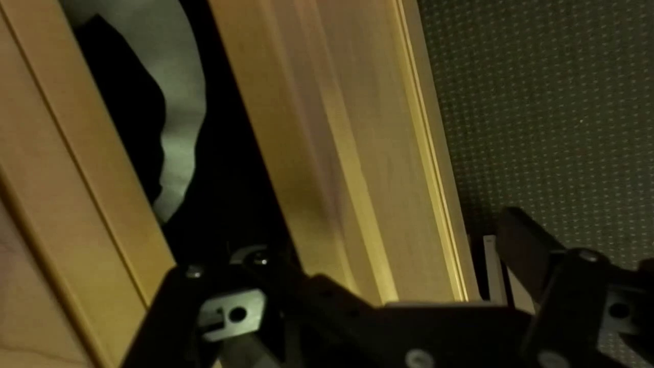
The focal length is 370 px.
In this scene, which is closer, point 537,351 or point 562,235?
point 537,351

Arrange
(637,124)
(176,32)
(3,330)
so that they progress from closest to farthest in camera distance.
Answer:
(3,330), (176,32), (637,124)

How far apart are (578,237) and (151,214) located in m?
1.23

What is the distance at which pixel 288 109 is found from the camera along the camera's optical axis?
0.13 meters

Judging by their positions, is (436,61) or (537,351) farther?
(436,61)

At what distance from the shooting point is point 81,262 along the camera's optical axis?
11.5cm

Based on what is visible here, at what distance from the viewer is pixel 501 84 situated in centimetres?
100.5

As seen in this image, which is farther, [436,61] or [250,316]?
[436,61]

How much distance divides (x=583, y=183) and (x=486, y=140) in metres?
0.28

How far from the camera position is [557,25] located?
0.92 metres

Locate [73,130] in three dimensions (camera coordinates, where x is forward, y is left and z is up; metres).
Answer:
(0.119, 0.081, 0.017)

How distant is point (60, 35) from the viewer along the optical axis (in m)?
0.12

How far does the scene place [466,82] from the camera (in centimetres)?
103.2

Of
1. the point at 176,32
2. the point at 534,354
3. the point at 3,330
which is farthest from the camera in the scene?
the point at 176,32

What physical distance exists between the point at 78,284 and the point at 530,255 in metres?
0.15

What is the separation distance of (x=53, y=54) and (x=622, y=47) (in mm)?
1147

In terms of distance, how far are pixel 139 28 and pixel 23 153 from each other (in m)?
0.09

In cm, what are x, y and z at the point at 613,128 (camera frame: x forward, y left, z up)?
(96.1, -73.0, 14.5)

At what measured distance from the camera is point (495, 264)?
0.98 meters

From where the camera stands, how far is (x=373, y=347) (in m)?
0.07

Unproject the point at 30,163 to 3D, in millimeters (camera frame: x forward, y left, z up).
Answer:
(106, 84, 6)

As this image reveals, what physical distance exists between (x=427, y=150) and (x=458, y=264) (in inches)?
5.80

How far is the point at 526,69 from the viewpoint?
975mm
